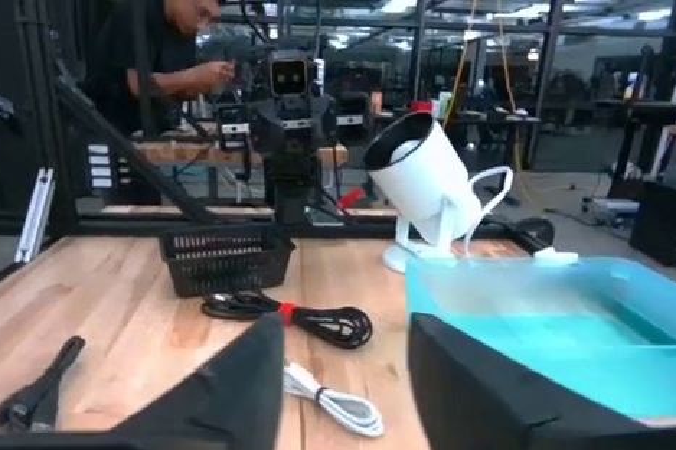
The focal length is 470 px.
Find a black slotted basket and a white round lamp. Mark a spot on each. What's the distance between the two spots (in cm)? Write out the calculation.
Black slotted basket: at (224, 258), depth ≈ 55.4 cm
White round lamp: at (417, 170), depth ≈ 58.1 cm
Offset across the image ≈ 25.7 cm
Depth offset = 58.1 - 55.4 = 2.7 cm
Distance = √(offset across the image² + depth offset²) = √(25.7² + 2.7²) = 25.8 cm
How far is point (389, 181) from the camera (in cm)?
60.2
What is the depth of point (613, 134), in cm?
431.0
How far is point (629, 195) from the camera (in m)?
3.84
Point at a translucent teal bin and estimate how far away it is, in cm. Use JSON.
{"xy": [593, 319], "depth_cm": 51.6}
